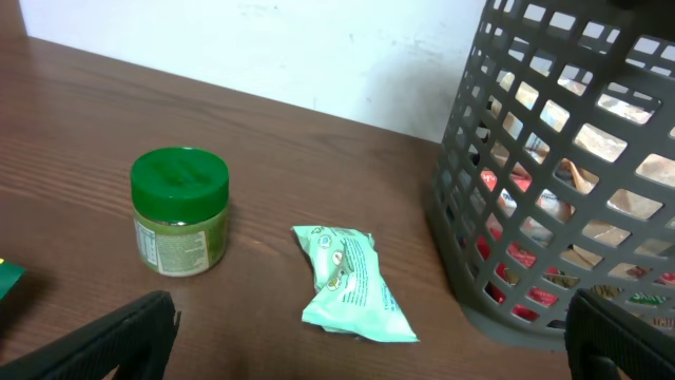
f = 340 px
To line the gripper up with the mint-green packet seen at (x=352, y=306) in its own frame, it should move 0.4 inches right and 4.2 inches down.
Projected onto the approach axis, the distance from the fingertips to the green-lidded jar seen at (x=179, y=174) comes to 6.0 inches.
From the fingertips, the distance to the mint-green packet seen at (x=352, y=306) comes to 6.0 inches.
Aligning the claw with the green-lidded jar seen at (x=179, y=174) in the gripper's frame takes 4.5 inches left and 1.0 inches down.
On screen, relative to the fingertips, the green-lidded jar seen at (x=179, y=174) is higher.
